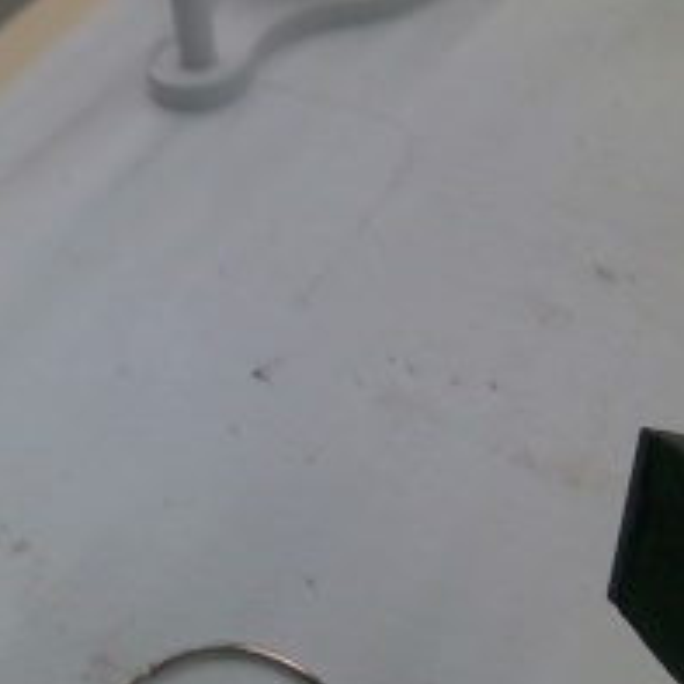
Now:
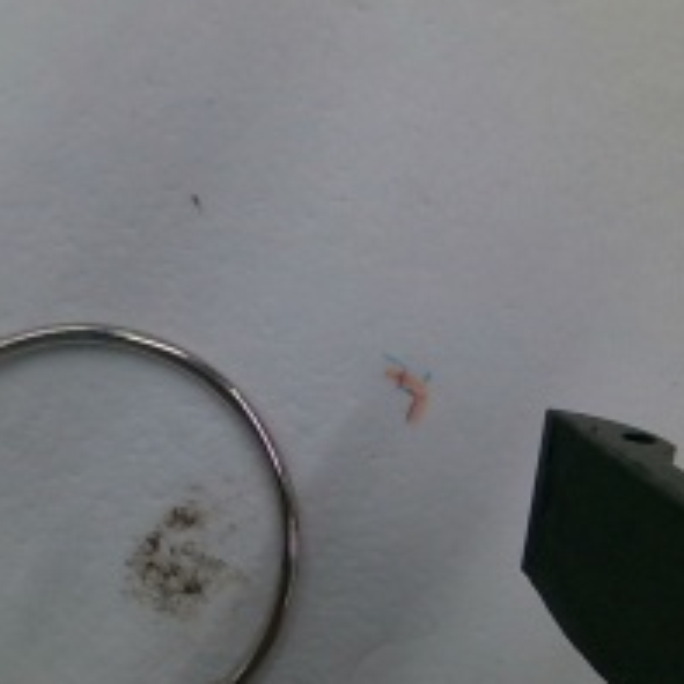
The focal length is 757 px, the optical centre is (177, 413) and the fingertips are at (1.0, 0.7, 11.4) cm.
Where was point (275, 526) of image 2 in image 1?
out of view
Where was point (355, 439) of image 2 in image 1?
out of view
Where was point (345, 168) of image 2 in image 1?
[398, 572]
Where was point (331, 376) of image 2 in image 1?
out of view
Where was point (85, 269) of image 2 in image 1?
[243, 613]
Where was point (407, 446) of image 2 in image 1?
out of view
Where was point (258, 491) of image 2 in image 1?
out of view
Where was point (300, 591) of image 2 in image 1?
out of view
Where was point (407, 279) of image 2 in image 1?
[437, 636]
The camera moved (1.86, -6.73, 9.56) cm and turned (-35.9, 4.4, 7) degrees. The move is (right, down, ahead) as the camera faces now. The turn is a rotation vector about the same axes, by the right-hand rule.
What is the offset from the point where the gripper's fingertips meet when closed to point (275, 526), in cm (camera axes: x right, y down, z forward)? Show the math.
In image 1: out of view, so can't triangulate
Depth by eye ~ 14.7 cm
Right of the camera = (x - centre x) * depth / focal length = (275 - 177) * 14.7 / 757 = 1.9 cm
Down from the camera = (y - centre y) * depth / focal length = (526 - 413) * 14.7 / 757 = 2.2 cm
Offset = (right, down, depth) - fingertips = (1.9, 2.2, 14.7) - (1.0, 0.7, 11.4) = (0.9, 1.5, 3.3) cm
Would the fingertips close on that exact spot? no
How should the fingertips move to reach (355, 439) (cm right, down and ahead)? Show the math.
In image 1: out of view, so can't triangulate
Depth by eye ~ 14.4 cm
Right of the camera = (x - centre x) * depth / focal length = (355 - 177) * 14.4 / 757 = 3.4 cm
Down from the camera = (y - centre y) * depth / focal length = (439 - 413) * 14.4 / 757 = 0.5 cm
Offset = (right, down, depth) - fingertips = (3.4, 0.5, 14.4) - (1.0, 0.7, 11.4) = (2.4, -0.2, 3.0) cm
Would the fingertips close on that exact spot? no
